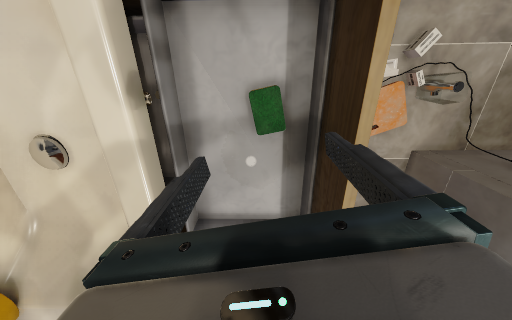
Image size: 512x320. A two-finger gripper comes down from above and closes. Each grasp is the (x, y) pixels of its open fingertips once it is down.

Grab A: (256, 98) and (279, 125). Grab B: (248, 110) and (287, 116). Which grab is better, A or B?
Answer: B

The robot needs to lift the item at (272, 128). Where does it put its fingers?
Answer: [[248, 114], [287, 105]]

